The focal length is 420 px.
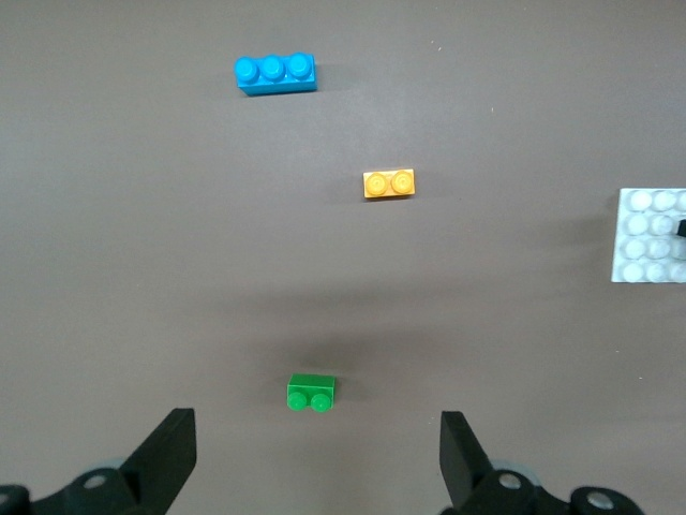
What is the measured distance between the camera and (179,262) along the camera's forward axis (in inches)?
22.77

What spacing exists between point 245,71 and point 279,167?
123mm

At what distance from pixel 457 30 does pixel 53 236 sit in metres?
0.610

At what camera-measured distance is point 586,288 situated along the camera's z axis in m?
0.572

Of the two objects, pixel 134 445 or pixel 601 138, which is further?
pixel 134 445

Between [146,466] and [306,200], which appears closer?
[146,466]

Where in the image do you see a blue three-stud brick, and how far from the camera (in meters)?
[277, 73], 0.490 meters

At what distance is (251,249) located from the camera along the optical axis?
0.573m

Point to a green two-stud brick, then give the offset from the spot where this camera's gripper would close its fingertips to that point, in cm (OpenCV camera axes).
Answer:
(311,392), offset (-3.8, 11.6, 40.6)

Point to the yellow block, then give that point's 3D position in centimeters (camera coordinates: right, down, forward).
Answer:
(389, 185), at (5.4, -9.6, 51.9)

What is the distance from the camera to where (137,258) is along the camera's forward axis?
0.579 m

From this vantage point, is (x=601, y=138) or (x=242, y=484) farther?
(x=242, y=484)

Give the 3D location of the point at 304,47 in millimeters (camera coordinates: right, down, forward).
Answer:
(-53, -275, 529)

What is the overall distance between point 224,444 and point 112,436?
17.2 centimetres

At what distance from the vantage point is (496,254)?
56.7 centimetres

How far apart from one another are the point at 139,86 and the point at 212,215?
191 millimetres

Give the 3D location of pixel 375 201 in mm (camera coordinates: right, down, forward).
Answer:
(39, -82, 559)

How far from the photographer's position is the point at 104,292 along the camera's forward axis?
58.8 cm

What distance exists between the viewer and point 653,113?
53.3 centimetres

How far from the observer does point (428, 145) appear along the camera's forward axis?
0.545 m
